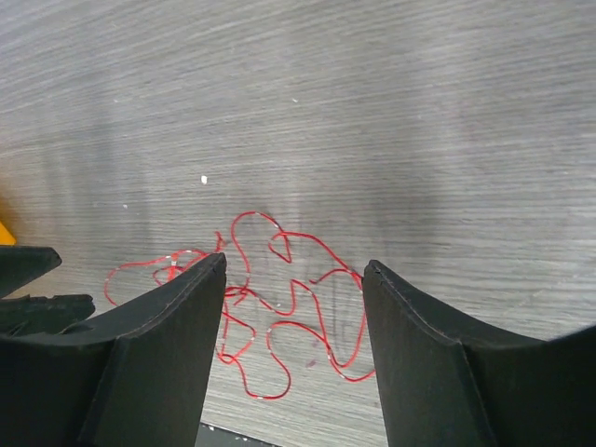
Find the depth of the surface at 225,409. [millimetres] 271 mm
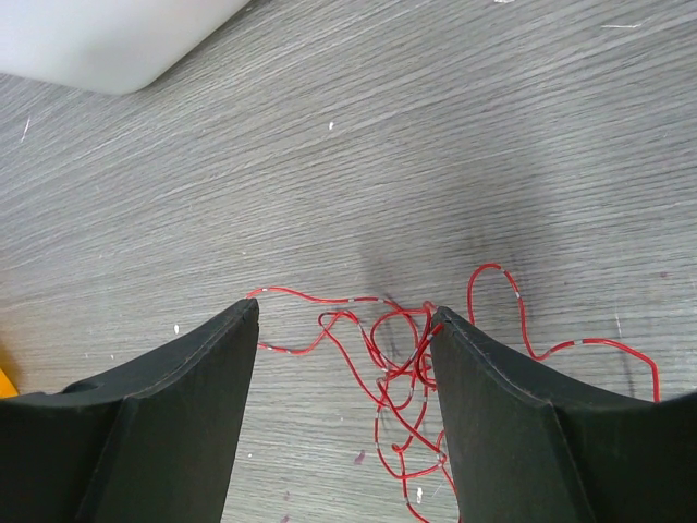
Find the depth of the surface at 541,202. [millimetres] 177 mm
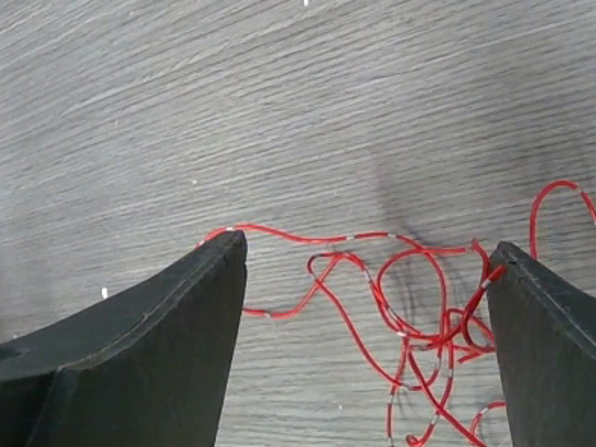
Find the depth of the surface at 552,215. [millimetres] 181 mm
